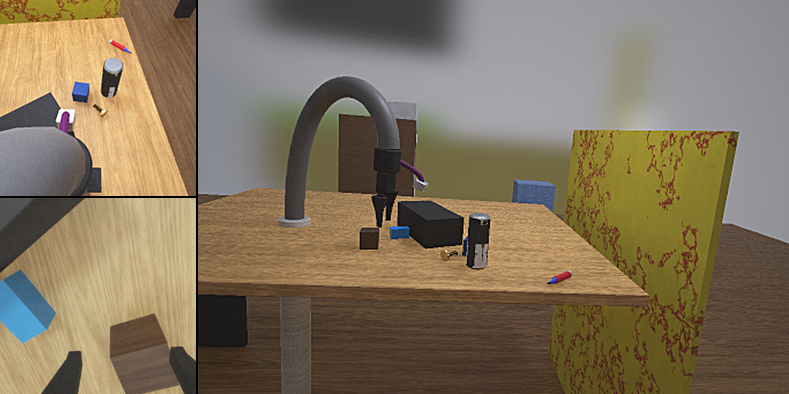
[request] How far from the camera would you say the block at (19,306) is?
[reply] I'd say 0.157 m.
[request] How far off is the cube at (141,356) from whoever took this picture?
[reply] Roughly 0.149 m from the viewpoint.
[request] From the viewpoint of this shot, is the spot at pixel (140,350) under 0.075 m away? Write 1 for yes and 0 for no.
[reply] 0
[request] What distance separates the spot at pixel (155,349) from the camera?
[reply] It's 0.145 m away.
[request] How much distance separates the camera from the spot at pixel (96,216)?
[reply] It's about 0.154 m away.
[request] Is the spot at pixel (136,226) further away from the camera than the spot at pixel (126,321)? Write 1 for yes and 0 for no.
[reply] 0
